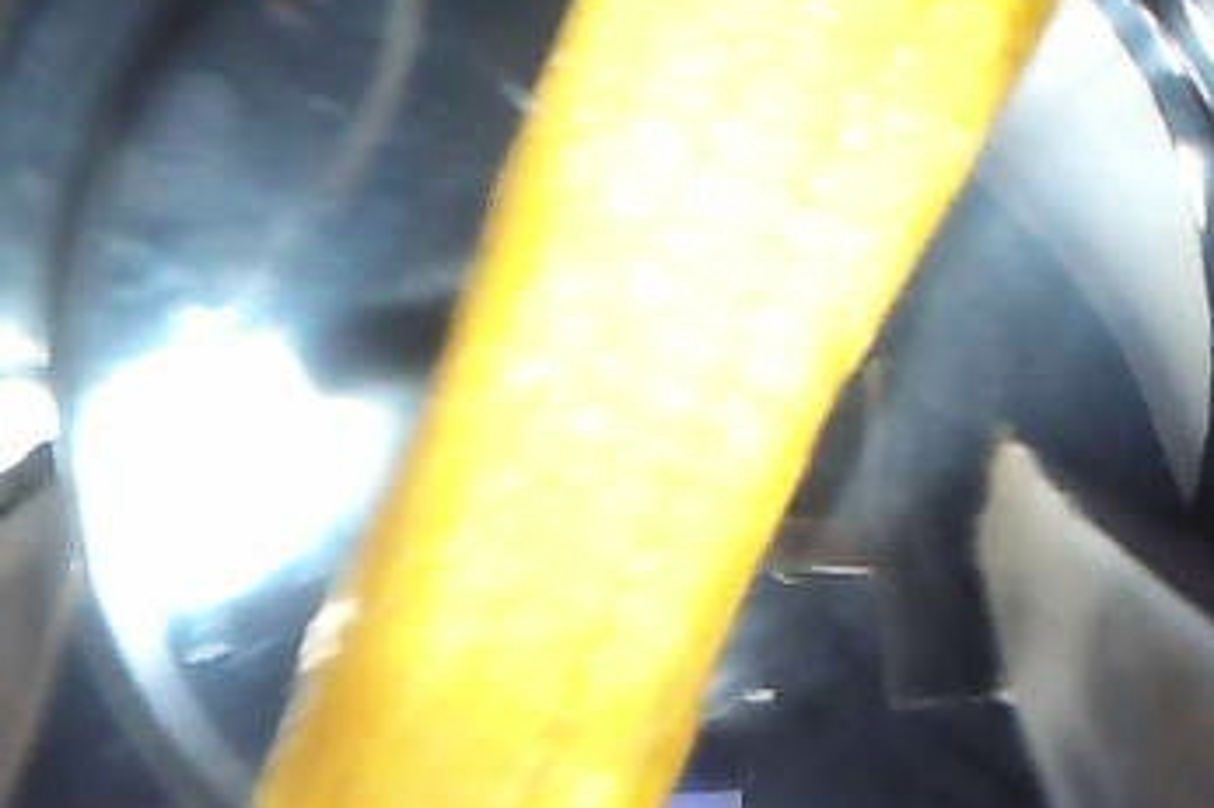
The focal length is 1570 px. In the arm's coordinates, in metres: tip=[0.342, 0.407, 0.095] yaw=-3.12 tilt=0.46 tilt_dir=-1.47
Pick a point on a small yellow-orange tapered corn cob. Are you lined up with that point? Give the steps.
Small yellow-orange tapered corn cob: at (697, 355)
Spot straight below the gripper: (530, 478)
Gap right in the picture ~ 0.013 m
Gap up in the picture ~ 0.012 m
Picture right, in the arm's axes = (cos(yaw), sin(yaw)) = (cos(-3.12), sin(-3.12)) = (-1.000, -0.022)
Picture up, in the arm's axes = (-sin(yaw), cos(yaw)) = (0.022, -1.000)
Move = gap right * picture right + gap up * picture up = 0.013 * (-1.000, -0.022) + 0.012 * (0.022, -1.000) = (-0.013, -0.012) m
New position = tip + move = (0.342, 0.407) + (-0.013, -0.012) = (0.329, 0.395) m
Length of the move = sqrt((-0.013)**2 + (-0.012)**2) = 0.018 m
Lined up (within 0.02 m)? 0.018 < 0.02, so yes
